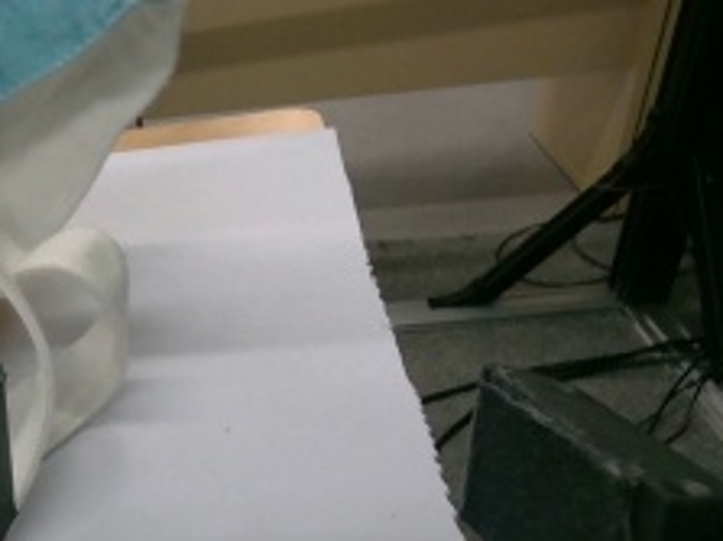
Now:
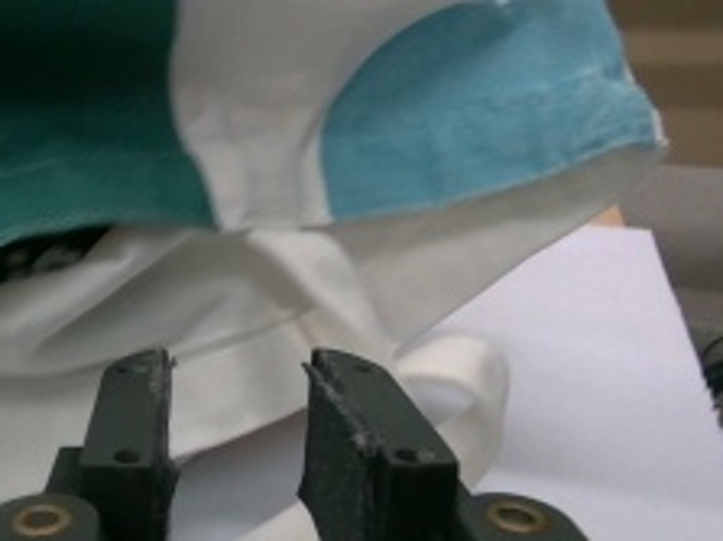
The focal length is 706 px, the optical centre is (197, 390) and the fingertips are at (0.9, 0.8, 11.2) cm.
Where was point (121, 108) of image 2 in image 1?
out of view
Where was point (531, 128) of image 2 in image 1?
[67, 5]
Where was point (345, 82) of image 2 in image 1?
out of view
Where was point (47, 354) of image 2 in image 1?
out of view
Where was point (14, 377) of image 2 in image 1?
out of view
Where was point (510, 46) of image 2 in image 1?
out of view
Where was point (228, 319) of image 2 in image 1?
out of view
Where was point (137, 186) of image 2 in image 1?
out of view
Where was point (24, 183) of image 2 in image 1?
out of view
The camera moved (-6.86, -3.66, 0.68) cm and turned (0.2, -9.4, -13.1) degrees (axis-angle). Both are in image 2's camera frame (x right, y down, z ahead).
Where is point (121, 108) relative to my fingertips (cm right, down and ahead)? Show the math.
Same point in image 1: out of view, so can't triangulate
Depth by eye: about 17.6 cm
Right of the camera = (x - centre x) * depth / focal length = (121 - 197) * 17.6 / 706 = -1.9 cm
Down from the camera = (y - centre y) * depth / focal length = (108 - 390) * 17.6 / 706 = -7.0 cm
From the fingertips = (right, down, depth) - fingertips = (-1.9, -7.0, 17.6) - (0.9, 0.8, 11.2) = (-2.8, -7.8, 6.4) cm
Between the fingers? no
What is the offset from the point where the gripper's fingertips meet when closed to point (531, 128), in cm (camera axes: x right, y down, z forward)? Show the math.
Same point in image 1: (67, 5)
Lens distortion: small
Without the rotation = (67, 5) rotated by (-0.2, 9.4, 13.1) degrees = (272, 4)
Parallax in x = 272 - 531 = -259 px
Pixels from centre = 272 - 197 = 75 px
Depth = (focal length * move right - pixels from centre * move ahead) / parallax = (706 * (-6.86) - 75 * 0.68) / (-259) = (-4843.16 - 51) / (-259) = -4894.16 / (-259) = 18.9 cm
Right of the camera = (x - centre x) * depth / focal length = (531 - 197) * 18.9 / 706 = 8.9 cm
Down from the camera = (y - centre y) * depth / focal length = (128 - 390) * 18.9 / 706 = -7.0 cm
From the fingertips = (right, down, depth) - fingertips = (8.9, -7.0, 18.9) - (0.9, 0.8, 11.2) = (8.0, -7.8, 7.7) cm
Between the fingers? no
